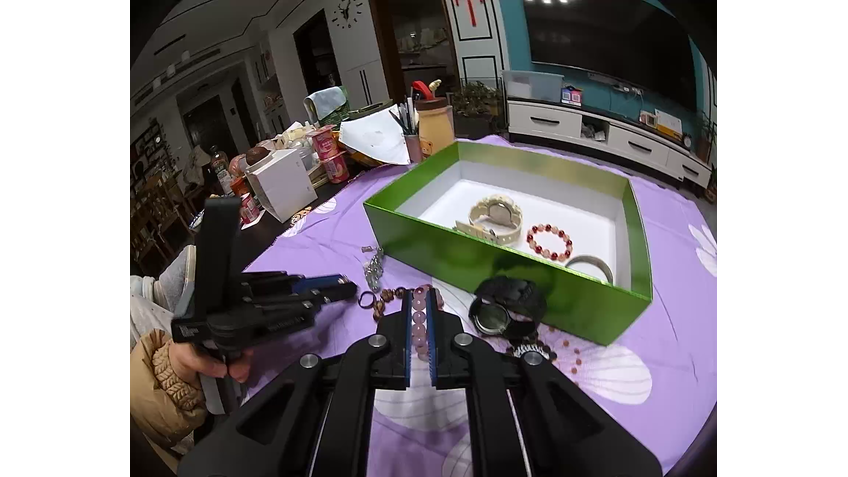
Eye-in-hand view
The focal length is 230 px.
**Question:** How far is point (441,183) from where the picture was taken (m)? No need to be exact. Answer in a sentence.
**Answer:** The estimated depth of point (441,183) from the camera is 0.34 m.

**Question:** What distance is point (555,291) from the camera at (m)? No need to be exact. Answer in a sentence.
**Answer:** The camera is separated from point (555,291) by 0.14 m.

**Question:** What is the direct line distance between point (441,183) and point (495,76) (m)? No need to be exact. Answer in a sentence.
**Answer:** The 3D distance between point (441,183) and point (495,76) comes to 1.95 m.

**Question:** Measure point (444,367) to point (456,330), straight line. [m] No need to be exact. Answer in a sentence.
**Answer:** The real-world distance between point (444,367) and point (456,330) is approximately 0.02 m.

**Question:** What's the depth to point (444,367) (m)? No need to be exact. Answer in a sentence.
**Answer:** From where the picture was taken, point (444,367) is about 0.07 m away.

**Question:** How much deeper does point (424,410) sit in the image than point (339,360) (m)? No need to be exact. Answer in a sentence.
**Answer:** The front-to-back separation from point (339,360) back to point (424,410) is 0.07 m.

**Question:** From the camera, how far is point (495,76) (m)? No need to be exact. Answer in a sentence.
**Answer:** Point (495,76) lies at roughly 1.56 m from the camera.

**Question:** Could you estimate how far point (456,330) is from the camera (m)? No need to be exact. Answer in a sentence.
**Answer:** Judging by eye, point (456,330) is 0.09 m from the camera.

